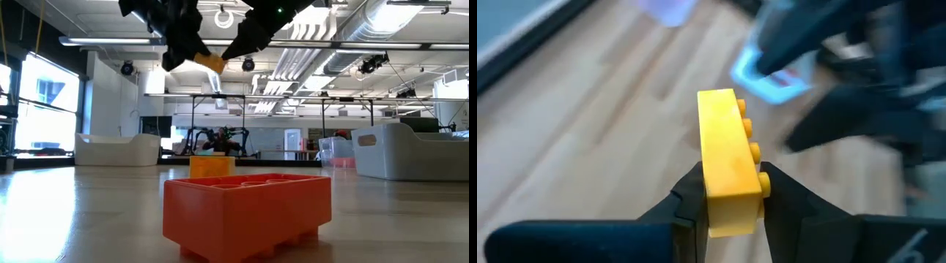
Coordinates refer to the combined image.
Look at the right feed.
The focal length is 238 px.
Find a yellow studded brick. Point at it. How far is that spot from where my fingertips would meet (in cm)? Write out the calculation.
Where the fingertips would meet: pixel (735, 175), depth ≈ 11.0 cm
Yellow studded brick: pixel (726, 146), depth ≈ 9.9 cm
Ahead = object depth − fingertip depth = 9.9 − 11.0 = -1.1 cm
Right of the fingertips ≈ -0.5 cm
Down from the fingertips ≈ -1.4 cm
Total distance = √(ahead² + right² + down²) = √((-1.1)² + (-0.5)² + (-1.4)²) = 1.8 cm
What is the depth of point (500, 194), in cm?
25.2
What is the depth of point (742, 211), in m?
0.089
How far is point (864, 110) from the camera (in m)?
0.126
